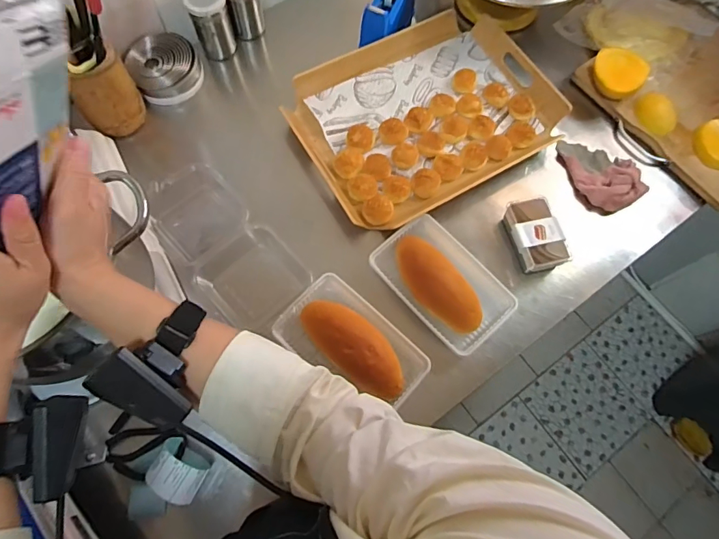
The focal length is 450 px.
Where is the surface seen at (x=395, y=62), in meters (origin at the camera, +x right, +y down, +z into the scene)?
(0.067, -0.384, 0.844)

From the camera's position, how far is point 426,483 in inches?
9.83

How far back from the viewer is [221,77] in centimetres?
88.7

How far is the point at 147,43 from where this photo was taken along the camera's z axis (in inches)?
30.46

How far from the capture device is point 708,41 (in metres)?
0.832

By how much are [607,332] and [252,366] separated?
1.433 meters

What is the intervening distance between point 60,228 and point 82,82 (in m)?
0.470

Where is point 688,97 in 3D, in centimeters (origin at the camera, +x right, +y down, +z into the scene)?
(60.3, -31.5, 83.2)

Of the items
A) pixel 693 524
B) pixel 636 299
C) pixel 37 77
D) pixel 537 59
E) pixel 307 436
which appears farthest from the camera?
pixel 636 299

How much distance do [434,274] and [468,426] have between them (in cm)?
86.1

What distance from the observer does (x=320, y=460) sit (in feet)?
1.041

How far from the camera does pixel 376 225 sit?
0.721 m

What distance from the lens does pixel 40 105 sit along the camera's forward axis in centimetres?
28.2

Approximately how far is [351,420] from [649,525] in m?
1.373

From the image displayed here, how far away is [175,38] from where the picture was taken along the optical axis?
78.9cm

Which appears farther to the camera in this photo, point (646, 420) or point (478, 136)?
point (646, 420)

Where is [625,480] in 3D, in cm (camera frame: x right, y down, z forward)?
(76.8, 60.8, 131.2)

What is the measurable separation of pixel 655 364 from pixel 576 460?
1.346 feet

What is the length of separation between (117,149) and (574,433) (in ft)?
4.549

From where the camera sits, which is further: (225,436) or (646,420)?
(646,420)

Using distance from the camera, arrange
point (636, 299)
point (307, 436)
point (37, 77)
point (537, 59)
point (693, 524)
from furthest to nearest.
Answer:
point (636, 299) > point (693, 524) > point (537, 59) > point (307, 436) > point (37, 77)

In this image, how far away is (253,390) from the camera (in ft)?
1.151

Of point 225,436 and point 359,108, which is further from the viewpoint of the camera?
point 359,108
